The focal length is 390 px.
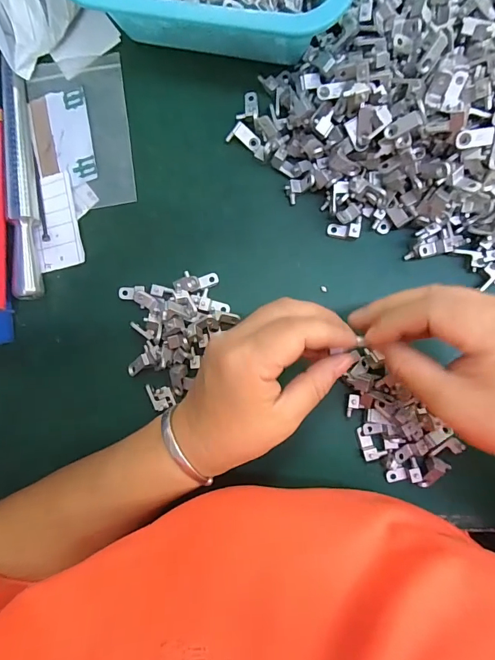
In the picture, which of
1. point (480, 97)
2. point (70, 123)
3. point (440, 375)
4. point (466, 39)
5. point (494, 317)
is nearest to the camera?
point (494, 317)

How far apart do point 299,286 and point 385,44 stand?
17.5 cm

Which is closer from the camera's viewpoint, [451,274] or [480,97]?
[480,97]

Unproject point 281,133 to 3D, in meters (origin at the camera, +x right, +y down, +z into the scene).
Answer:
(0.025, -0.150, 0.305)

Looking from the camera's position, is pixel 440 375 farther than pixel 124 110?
No

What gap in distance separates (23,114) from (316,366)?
0.305 m

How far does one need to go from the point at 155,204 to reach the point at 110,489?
21.3 centimetres

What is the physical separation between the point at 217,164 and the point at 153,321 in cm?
13.4

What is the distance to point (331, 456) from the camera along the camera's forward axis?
0.958 feet

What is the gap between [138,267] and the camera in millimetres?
313

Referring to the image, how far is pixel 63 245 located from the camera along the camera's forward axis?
1.047 ft

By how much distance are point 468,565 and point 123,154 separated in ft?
1.187

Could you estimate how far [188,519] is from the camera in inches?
7.70

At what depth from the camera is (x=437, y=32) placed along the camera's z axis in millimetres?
254

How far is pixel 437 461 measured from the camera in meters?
0.284

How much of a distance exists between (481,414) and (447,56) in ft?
0.757

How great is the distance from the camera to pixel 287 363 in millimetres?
209

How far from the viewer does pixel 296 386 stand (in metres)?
0.226

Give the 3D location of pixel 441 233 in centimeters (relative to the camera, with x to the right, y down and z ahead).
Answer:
(14.2, -7.0, 29.3)

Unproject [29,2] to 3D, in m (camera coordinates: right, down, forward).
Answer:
(-0.157, -0.236, 0.287)

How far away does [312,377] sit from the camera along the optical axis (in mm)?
229

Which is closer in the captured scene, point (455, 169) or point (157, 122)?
point (455, 169)

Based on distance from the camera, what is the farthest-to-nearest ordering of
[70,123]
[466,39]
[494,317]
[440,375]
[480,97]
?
[70,123] > [466,39] > [480,97] > [440,375] > [494,317]
